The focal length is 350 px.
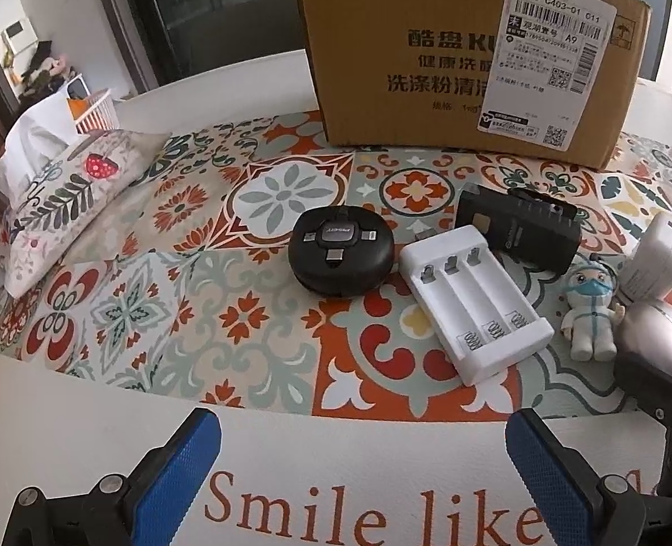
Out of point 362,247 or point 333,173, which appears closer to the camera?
point 362,247

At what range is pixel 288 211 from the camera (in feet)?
0.761

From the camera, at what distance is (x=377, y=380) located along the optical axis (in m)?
0.150

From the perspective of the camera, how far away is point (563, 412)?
0.400ft

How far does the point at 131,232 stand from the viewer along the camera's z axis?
262mm

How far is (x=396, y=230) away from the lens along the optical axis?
20.5 centimetres

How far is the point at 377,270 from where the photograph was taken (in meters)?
0.166

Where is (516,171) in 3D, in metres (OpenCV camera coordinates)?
(0.132, -0.079, 0.228)

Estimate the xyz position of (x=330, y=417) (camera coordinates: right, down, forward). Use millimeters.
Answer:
(-3, 63, 143)

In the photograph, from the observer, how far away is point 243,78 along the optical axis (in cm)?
47.0

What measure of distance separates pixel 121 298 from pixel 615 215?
0.357 metres

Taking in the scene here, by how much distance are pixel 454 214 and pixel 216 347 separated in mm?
159

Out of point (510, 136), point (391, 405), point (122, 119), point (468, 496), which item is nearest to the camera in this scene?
point (468, 496)

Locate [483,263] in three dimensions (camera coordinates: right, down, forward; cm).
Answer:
(7.6, -0.6, 17.0)

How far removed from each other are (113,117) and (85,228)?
29.3 cm

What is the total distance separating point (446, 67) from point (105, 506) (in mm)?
267

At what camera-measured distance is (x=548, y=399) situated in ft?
0.418

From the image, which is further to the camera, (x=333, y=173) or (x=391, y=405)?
(x=333, y=173)

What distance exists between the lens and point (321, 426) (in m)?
0.141

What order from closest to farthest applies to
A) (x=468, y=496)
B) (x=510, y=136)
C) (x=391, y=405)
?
(x=468, y=496)
(x=391, y=405)
(x=510, y=136)

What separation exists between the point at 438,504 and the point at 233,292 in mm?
154

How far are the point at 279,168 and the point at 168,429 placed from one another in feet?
0.662

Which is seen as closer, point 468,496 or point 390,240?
point 468,496
